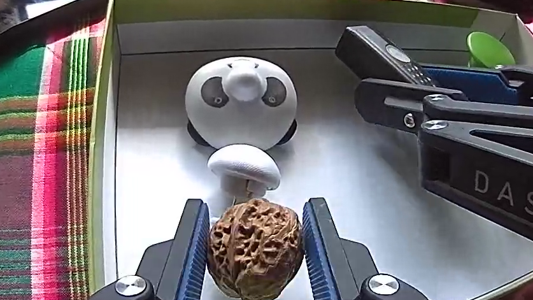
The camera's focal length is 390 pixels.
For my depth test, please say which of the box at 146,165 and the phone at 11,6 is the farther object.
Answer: The phone.
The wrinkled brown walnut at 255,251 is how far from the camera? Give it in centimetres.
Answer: 10.1 centimetres.
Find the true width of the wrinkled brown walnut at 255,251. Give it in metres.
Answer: 0.027 metres.
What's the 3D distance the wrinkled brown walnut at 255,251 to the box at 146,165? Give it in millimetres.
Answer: 65 millimetres.
